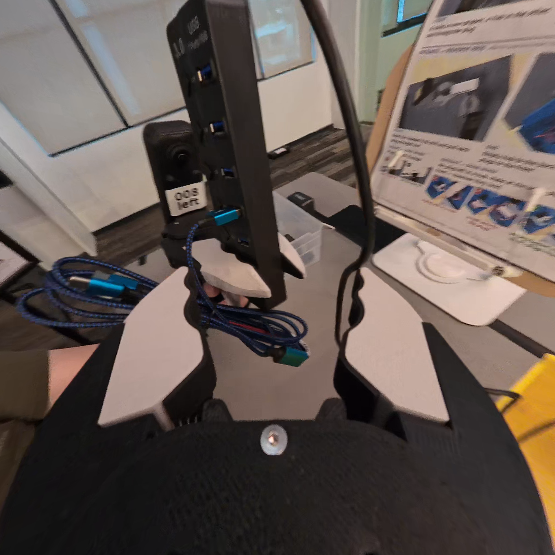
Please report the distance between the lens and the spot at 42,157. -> The depth is 2.004m.
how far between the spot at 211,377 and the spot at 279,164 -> I'd say 3.093m.
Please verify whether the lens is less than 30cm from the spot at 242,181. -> yes
